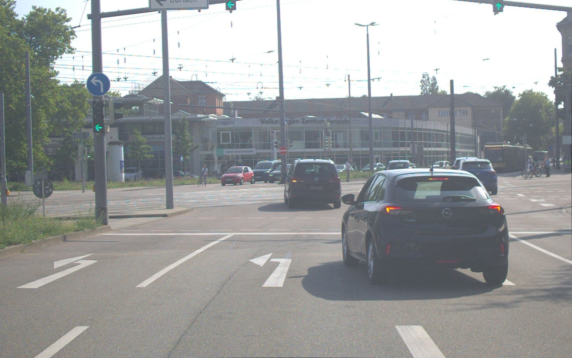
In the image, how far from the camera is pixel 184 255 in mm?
16950

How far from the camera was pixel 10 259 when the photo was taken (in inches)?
637

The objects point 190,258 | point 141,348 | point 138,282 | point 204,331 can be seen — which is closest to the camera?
point 141,348

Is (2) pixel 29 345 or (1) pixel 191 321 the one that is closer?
(2) pixel 29 345

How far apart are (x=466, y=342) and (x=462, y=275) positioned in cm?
274

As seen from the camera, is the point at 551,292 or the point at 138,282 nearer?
the point at 551,292

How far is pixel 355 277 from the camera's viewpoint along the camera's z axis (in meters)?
13.7

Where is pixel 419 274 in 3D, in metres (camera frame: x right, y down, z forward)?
(1.55, 1.13, 11.69)

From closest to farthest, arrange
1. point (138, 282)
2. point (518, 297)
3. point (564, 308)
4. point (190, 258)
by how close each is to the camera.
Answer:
1. point (564, 308)
2. point (518, 297)
3. point (138, 282)
4. point (190, 258)

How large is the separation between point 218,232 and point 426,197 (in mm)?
11540

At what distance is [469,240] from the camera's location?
11.5m

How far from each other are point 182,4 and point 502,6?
8148mm

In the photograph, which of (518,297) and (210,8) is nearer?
(518,297)

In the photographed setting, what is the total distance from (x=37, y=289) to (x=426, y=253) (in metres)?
4.66

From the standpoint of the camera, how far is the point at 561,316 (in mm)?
10244

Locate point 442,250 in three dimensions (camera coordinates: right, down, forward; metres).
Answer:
(1.80, 0.85, 11.63)

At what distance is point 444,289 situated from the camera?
1255 centimetres

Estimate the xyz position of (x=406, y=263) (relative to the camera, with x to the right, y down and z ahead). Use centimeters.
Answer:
(139, 99, 1161)

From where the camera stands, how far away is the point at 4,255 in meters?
16.2

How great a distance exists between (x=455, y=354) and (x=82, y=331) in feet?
11.0

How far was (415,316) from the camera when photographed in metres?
10.2

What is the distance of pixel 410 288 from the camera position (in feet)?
40.9

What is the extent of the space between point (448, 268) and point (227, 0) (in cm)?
1585
